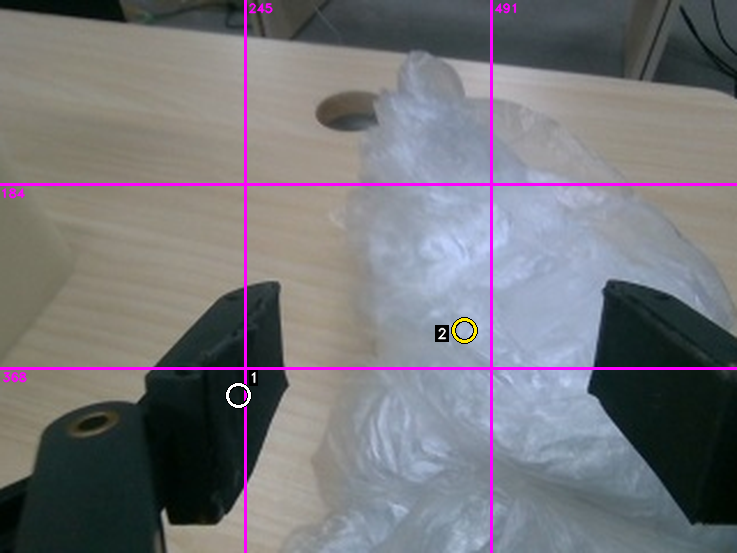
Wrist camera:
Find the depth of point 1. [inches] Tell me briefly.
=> The depth of point 1 is 3.0 in.
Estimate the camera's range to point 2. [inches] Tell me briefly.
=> The photo places point 2 at a depth of 6.9 in.
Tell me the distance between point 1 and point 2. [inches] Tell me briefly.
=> The distance separating point 1 and point 2 is roughly 4.4 in.
